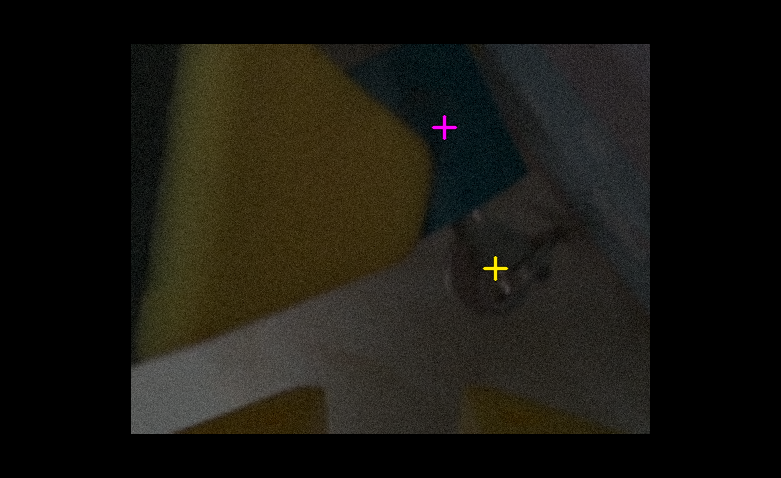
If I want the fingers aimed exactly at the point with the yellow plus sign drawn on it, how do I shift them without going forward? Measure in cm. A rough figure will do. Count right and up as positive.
+2, +1
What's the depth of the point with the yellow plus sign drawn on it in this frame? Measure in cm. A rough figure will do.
12
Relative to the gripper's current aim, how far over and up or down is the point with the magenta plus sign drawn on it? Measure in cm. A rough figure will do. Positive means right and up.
+1, +4
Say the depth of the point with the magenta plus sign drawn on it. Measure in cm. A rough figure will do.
8
